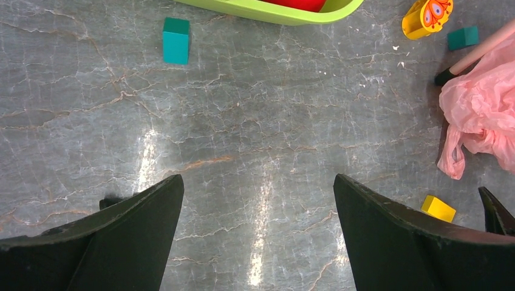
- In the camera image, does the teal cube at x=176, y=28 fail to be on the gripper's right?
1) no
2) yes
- 2)
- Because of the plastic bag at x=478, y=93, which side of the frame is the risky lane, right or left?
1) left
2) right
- 2)
